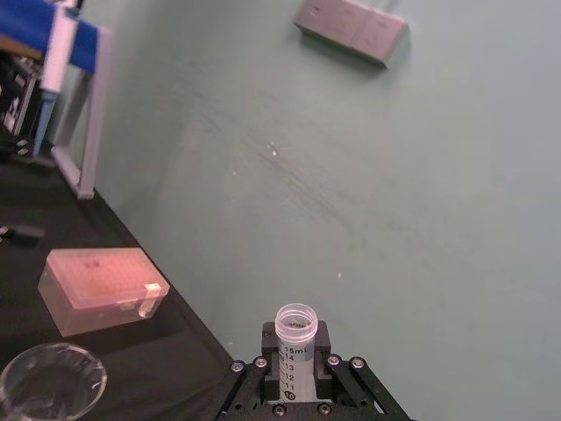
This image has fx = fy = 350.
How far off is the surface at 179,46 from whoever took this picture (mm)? About 1036 millimeters from the camera.
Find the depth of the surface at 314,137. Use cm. It's about 80.1 centimeters away.
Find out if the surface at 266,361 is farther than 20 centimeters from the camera no
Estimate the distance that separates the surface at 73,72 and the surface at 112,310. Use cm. They're about 135.7 centimeters apart.
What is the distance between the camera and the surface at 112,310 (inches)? 15.1 inches or so.
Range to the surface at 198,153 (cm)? That's 98.2 centimeters.
